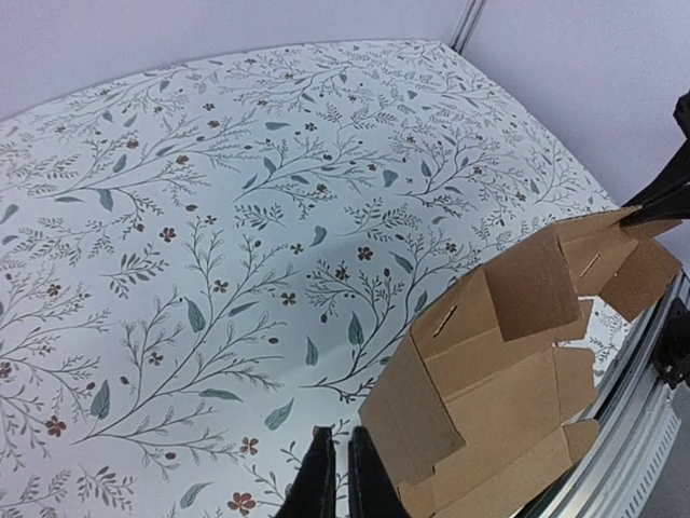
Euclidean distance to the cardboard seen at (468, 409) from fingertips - 21.6cm
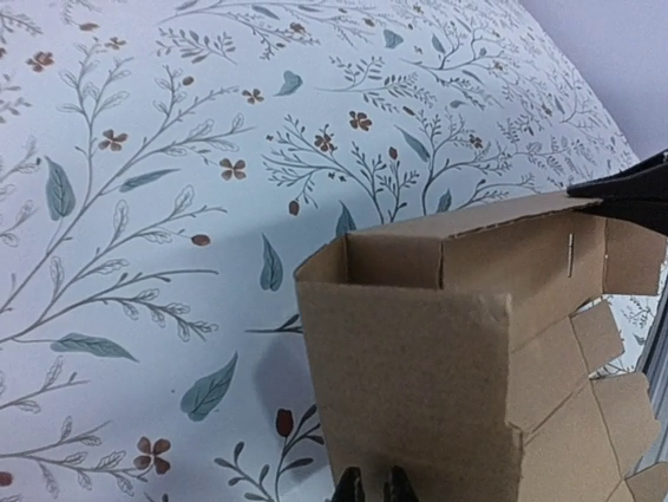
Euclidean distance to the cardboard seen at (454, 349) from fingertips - 4.4cm
